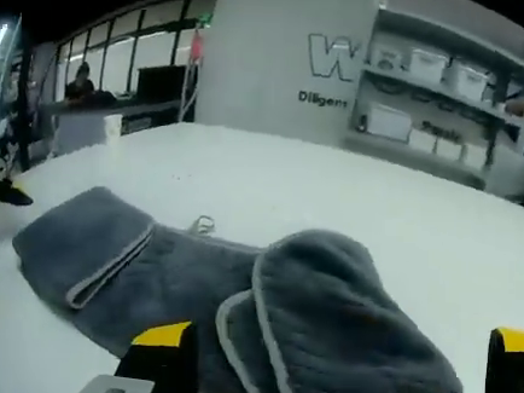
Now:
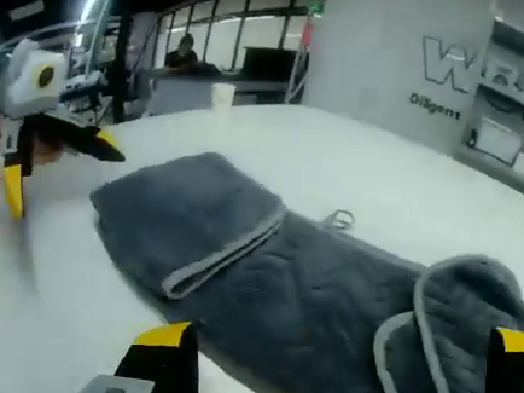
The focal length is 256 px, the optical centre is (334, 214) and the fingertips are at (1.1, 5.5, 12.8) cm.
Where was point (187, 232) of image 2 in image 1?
[82, 256]
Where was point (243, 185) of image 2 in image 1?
[121, 210]
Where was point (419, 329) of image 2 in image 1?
[255, 302]
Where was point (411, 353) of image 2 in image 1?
[250, 323]
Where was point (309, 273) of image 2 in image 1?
[170, 272]
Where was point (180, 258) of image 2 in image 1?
[77, 277]
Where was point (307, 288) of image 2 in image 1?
[168, 284]
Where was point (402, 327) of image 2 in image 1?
[242, 302]
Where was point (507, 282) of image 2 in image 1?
[341, 250]
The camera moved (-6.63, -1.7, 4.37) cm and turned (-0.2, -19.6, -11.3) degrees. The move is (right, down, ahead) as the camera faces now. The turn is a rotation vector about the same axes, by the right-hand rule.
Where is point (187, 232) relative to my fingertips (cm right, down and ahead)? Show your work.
Same point in image 1: (82, 256)
Lens distortion: too large to triangulate
Depth by eye ≈ 19.4 cm
Right of the camera ≈ -12.7 cm
Down from the camera ≈ 1.6 cm
Offset = (right, down, depth) - fingertips = (-12.7, 1.6, 19.4) - (1.1, 5.5, 12.8) = (-13.8, -3.9, 6.6) cm
If I closed now, would that point be between the fingertips? no
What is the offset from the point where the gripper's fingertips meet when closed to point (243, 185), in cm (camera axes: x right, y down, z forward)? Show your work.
Same point in image 1: (121, 210)
Lens distortion: too large to triangulate
Depth by eye ≈ 27.5 cm
Right of the camera ≈ -10.4 cm
Down from the camera ≈ -3.2 cm
Offset = (right, down, depth) - fingertips = (-10.4, -3.2, 27.5) - (1.1, 5.5, 12.8) = (-11.5, -8.7, 14.7) cm
If I closed now, would that point be between the fingertips? no
